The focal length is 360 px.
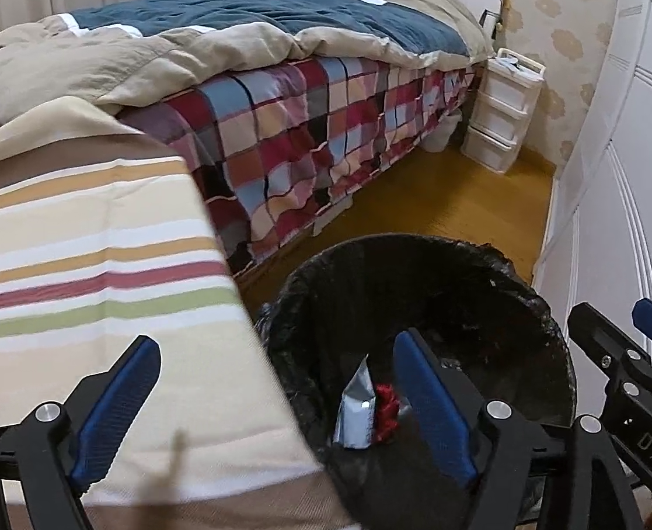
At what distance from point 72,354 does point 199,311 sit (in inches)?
2.77

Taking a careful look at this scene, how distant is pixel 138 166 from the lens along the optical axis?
246 mm

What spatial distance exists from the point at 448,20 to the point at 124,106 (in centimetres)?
140.9

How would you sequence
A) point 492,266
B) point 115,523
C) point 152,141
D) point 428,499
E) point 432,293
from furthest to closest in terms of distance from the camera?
point 432,293 → point 492,266 → point 152,141 → point 428,499 → point 115,523

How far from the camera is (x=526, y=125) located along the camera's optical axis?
1516mm

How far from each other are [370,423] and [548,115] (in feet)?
6.53

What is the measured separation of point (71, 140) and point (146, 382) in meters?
0.26

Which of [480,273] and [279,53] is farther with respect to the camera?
[279,53]

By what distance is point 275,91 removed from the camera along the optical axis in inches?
20.11

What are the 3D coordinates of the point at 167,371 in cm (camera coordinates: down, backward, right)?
(4.9, -14.5, -6.9)

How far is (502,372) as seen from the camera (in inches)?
12.71

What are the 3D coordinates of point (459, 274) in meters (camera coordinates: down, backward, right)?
(0.011, -0.348, 0.137)

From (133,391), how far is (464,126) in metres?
1.92

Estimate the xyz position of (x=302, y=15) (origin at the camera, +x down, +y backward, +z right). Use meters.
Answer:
(-0.456, -0.543, -0.027)

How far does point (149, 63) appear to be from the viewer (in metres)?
0.34

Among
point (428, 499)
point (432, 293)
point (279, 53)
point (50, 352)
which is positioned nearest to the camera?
point (50, 352)

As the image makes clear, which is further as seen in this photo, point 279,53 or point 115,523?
point 279,53

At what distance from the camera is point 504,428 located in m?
0.07

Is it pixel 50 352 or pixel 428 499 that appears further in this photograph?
pixel 428 499

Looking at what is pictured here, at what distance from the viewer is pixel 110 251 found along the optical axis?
18.6 centimetres

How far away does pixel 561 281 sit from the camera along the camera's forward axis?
795 mm

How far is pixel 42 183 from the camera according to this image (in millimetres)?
216

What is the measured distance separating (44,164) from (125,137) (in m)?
0.08
